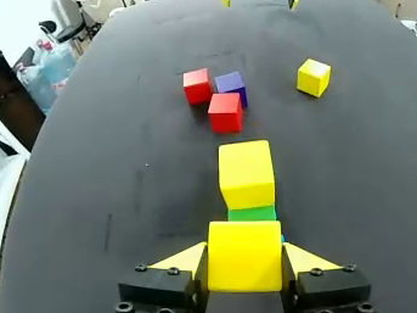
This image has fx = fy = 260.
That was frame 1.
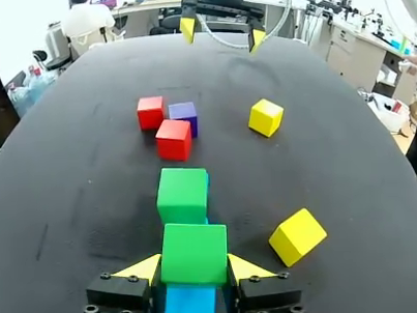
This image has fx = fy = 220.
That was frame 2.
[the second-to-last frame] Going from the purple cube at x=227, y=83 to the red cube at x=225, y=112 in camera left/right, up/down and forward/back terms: 0 millimeters to the left, 37 millimeters down and 27 millimeters back.
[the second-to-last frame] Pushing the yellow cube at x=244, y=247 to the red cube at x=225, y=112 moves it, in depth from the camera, farther
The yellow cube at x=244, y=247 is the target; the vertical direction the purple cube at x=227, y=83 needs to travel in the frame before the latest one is down.
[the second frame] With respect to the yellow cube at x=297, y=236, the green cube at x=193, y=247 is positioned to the left in the frame.
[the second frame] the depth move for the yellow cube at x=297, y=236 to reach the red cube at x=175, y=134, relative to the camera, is farther
